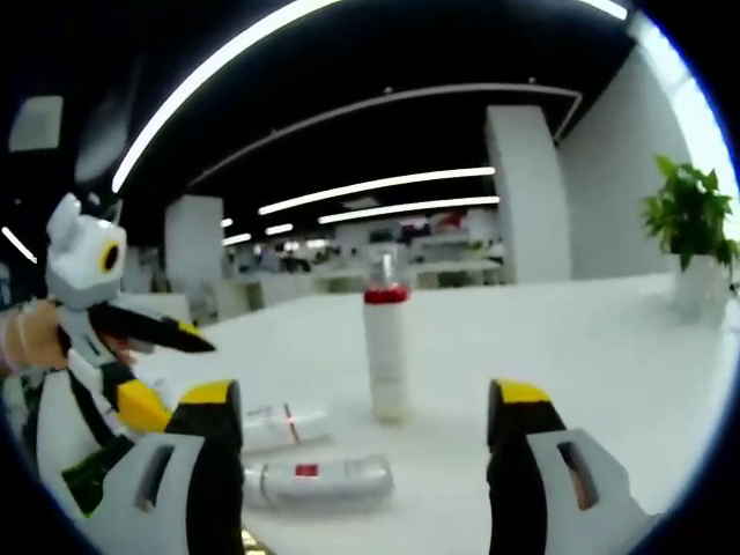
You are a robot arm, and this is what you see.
The estimated depth of pixel [161, 318] from the camera is 0.180 meters.
Relative to the camera, pixel [461, 221] sits at a depth of 4.399 meters.
Pixel [532, 130] appears at a camera distance of 1.959 meters.
The nearer to the camera, of pixel [489, 361] and pixel [223, 281], is pixel [489, 361].
Pixel [346, 377] has a depth from the camera of 0.321 meters.
The z-distance from the camera to pixel [302, 375] is 0.333 meters.
The real-world distance between pixel [461, 221] and pixel [302, 375] is approximately 4.656 meters.
The estimated distance from pixel [161, 318] to pixel [346, 377] is 0.249 meters.
